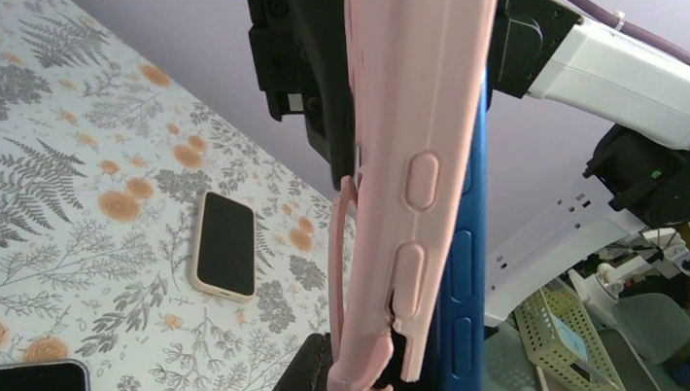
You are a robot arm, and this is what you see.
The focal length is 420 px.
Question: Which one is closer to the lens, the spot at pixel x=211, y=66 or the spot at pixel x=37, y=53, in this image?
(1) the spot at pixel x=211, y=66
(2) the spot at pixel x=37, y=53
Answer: (2) the spot at pixel x=37, y=53

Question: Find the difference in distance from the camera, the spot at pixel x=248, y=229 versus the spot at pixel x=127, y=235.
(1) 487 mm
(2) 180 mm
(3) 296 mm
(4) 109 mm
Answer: (4) 109 mm

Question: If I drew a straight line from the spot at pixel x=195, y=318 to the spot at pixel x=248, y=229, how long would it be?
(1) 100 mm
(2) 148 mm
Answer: (2) 148 mm

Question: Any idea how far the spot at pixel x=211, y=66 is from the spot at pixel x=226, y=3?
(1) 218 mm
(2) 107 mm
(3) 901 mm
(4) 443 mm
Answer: (2) 107 mm

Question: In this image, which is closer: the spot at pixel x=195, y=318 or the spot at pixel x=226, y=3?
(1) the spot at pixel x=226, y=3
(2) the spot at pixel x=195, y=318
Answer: (2) the spot at pixel x=195, y=318

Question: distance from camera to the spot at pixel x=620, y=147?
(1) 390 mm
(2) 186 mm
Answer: (1) 390 mm

